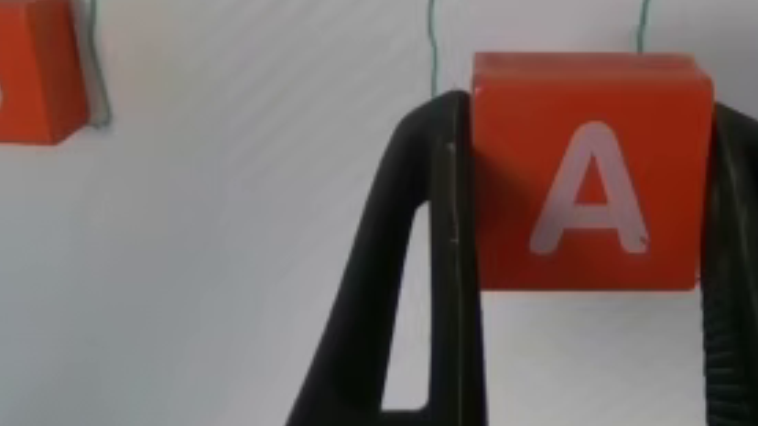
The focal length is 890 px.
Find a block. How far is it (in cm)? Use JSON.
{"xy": [589, 122], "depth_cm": 10.9}
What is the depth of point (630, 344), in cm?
20.2
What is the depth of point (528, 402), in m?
0.21
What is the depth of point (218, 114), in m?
0.19
